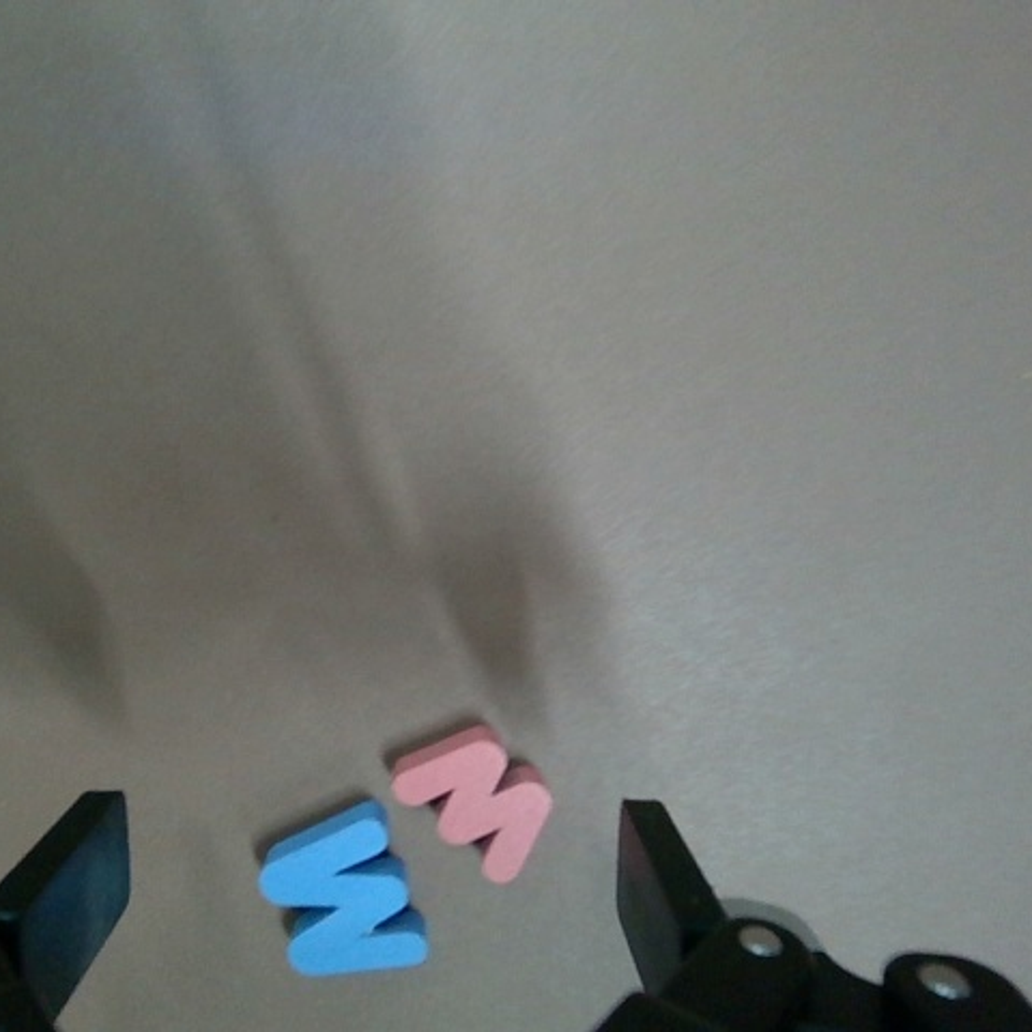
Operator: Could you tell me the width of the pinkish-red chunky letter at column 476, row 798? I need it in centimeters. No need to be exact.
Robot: about 3 cm
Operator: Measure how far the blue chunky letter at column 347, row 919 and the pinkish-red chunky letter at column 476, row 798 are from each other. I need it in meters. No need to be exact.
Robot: about 0.04 m
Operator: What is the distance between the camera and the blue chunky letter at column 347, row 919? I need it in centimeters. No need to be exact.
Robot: about 18 cm
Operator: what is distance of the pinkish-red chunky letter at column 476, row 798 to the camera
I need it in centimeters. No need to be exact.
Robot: about 18 cm
